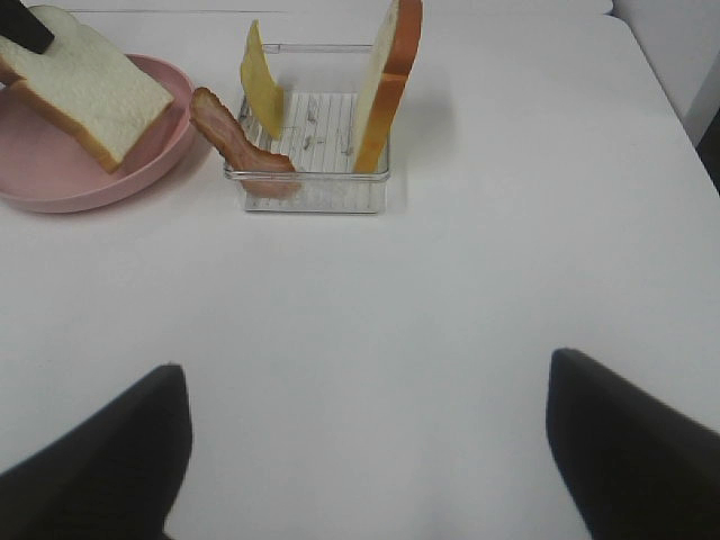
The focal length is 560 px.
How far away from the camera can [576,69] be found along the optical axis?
1.971ft

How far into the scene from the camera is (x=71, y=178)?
50.2 centimetres

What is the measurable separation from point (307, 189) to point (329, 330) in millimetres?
120

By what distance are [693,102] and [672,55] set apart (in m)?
0.07

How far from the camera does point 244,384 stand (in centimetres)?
37.8

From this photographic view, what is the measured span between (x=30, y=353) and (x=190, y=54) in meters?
0.38

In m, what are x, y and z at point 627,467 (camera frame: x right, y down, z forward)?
(0.043, 0.035, 0.090)

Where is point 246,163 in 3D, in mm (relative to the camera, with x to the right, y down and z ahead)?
(-91, -69, 451)

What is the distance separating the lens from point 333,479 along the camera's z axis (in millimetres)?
337

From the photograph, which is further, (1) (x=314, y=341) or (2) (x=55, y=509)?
(1) (x=314, y=341)

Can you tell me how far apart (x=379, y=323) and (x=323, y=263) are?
71mm

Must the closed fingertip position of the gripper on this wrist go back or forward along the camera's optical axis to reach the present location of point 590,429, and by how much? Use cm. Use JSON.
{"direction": "back", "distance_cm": 1.9}

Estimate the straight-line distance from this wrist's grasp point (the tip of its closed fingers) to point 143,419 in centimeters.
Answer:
4.4

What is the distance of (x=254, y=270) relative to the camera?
1.443ft

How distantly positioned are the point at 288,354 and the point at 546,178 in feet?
0.90

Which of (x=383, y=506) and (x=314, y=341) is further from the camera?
(x=314, y=341)

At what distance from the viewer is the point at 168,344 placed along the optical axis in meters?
0.40

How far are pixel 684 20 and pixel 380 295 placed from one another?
1.324 ft

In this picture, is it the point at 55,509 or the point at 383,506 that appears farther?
the point at 383,506

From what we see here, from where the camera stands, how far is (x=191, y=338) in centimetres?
40.2

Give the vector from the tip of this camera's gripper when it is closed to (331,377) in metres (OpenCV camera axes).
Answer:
(-0.019, 0.055, 0.260)

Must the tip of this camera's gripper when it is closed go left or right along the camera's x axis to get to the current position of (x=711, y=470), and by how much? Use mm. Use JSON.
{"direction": "right", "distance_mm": 45}

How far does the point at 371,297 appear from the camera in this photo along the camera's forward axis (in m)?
0.42

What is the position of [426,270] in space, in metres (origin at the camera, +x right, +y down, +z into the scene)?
(0.052, 0.017, 0.436)

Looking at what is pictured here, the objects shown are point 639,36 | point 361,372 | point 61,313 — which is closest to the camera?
point 361,372

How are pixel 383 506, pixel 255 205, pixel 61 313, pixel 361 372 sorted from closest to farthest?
pixel 383 506 < pixel 361 372 < pixel 61 313 < pixel 255 205

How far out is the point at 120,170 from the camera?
1.663 ft
